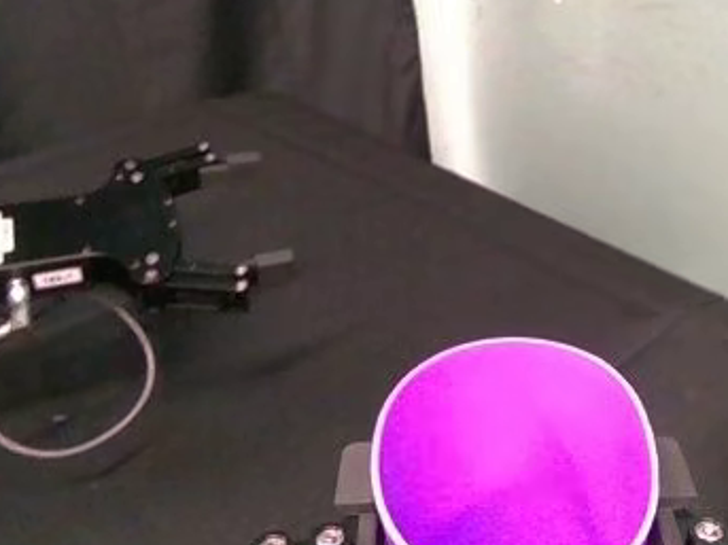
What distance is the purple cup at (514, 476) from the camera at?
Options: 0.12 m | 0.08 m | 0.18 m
0.18 m
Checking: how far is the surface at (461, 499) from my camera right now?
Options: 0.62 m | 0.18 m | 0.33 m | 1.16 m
0.18 m
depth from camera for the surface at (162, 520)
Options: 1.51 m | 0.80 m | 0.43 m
0.43 m
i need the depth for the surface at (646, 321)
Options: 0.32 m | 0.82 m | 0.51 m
0.51 m
